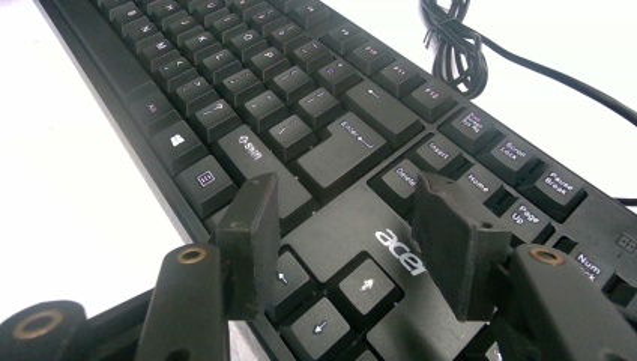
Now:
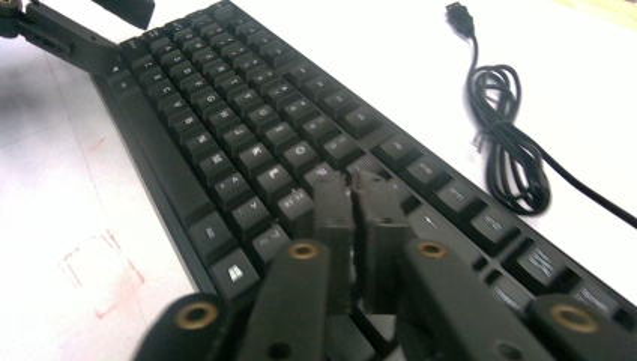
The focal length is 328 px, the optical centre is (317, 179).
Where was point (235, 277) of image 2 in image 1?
[176, 143]
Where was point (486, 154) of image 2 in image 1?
[432, 48]
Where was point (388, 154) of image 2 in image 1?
[334, 38]
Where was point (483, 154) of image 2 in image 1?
[430, 48]
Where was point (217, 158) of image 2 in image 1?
[160, 45]
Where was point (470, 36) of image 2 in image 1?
out of view
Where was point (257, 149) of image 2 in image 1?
[203, 36]
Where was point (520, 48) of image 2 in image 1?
out of view
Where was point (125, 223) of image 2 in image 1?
[65, 114]
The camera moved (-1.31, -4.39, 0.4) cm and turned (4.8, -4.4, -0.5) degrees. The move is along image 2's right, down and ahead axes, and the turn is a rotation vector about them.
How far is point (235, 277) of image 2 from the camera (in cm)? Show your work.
Same point in image 1: (176, 143)
Lens distortion: small
With the camera's turn undone = (176, 143) rotated by (-4.8, 4.4, 0.5) degrees = (206, 170)
Parallax in y = 170 - 277 = -107 px
Pixels from centre = 170 - 179 = -9 px
Depth = (focal length * move down - pixels from centre * move ahead) / parallax = (328 * (-4.39) - (-9) * 0.4) / (-107) = (-1439.92 - (-3.6)) / (-107) = -1436.32 / (-107) = 13.4 cm
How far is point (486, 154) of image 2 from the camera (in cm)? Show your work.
Same point in image 1: (432, 48)
Lens distortion: small
With the camera's turn undone = (432, 48) rotated by (-4.8, 4.4, 0.5) degrees = (458, 77)
Parallax in y = 77 - 154 = -77 px
Pixels from centre = 77 - 179 = -102 px
Depth = (focal length * move down - pixels from centre * move ahead) / parallax = (328 * (-4.39) - (-102) * 0.4) / (-77) = (-1439.92 - (-40.8)) / (-77) = -1399.12 / (-77) = 18.2 cm
